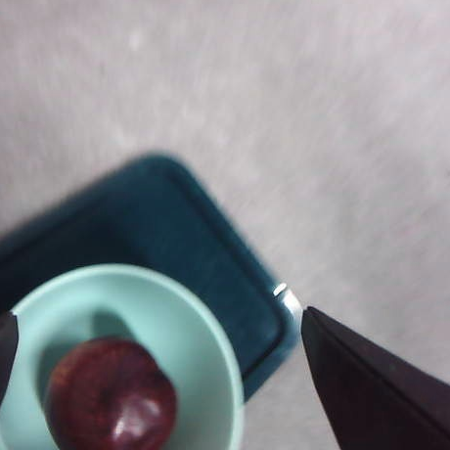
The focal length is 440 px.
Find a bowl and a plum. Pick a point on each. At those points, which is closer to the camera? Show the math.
Bowl: at (213, 343), depth ≈ 23.2 cm
Plum: at (111, 394), depth ≈ 19.9 cm
Depths: 19.9 < 23.2
Answer: plum
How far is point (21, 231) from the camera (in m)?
0.268
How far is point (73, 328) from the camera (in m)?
0.247
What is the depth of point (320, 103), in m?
0.384
